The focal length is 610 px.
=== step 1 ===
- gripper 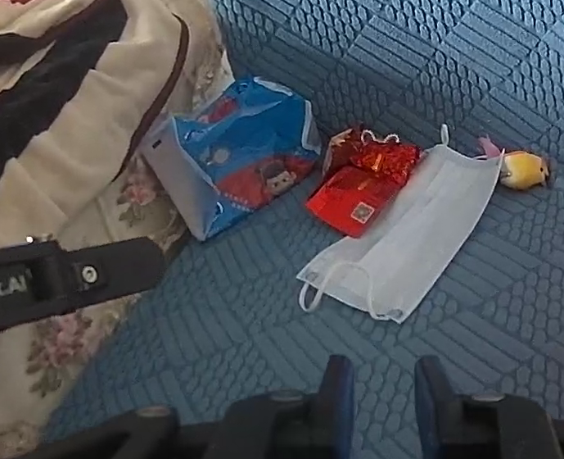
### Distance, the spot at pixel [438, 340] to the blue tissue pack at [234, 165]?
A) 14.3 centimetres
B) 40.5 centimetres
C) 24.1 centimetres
C)

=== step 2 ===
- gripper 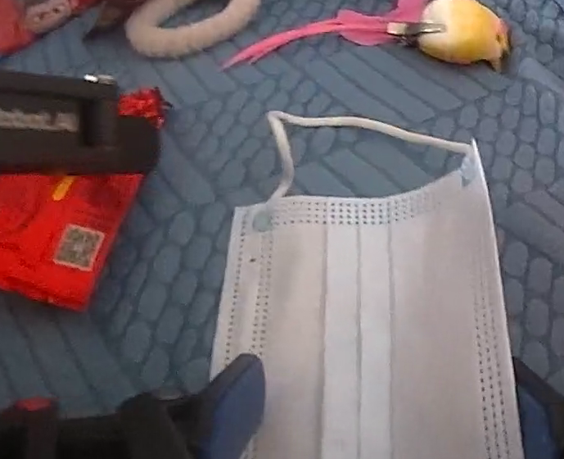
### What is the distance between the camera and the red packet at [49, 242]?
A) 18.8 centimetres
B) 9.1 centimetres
A)

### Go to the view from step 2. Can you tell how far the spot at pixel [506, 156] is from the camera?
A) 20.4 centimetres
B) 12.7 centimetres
A)

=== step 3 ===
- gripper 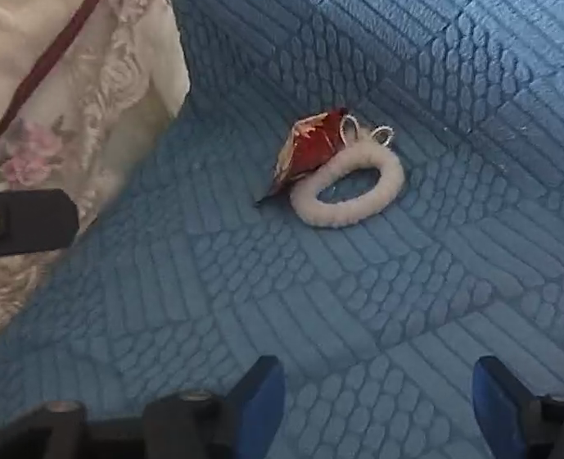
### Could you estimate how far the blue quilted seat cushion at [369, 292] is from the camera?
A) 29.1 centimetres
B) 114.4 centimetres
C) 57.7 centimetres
A)

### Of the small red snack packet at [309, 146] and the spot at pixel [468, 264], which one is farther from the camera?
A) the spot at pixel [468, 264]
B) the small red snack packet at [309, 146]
B)

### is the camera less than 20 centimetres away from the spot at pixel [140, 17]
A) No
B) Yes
A)

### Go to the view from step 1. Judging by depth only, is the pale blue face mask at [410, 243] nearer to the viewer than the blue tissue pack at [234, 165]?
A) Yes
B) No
A)

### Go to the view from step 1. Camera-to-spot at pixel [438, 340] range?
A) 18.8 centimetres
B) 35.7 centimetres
B)

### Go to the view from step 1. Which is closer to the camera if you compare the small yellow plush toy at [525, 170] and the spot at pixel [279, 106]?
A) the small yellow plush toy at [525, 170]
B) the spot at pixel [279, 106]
A)

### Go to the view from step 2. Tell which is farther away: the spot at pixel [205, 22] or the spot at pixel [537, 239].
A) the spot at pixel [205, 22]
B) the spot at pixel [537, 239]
A)

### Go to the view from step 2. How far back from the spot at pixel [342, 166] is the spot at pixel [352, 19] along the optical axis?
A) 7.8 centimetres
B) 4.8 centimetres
B)

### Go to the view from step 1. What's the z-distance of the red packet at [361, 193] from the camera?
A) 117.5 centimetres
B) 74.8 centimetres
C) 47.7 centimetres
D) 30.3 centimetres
C)

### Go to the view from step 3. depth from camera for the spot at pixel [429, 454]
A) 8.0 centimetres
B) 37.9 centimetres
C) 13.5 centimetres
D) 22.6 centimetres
D)

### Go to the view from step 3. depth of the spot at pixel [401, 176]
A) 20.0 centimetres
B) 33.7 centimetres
B)

